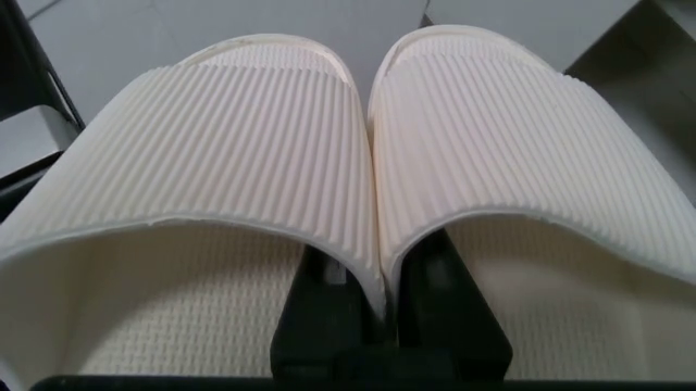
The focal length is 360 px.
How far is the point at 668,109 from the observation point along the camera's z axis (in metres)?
0.560

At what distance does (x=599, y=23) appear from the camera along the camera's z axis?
0.413 meters

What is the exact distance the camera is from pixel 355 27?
2.694ft

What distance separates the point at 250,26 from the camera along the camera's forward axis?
0.819 metres

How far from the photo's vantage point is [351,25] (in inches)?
32.37

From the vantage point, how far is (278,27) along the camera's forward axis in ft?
2.702

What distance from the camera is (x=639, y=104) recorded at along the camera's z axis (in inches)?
23.18

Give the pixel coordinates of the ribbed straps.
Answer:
(250, 141)
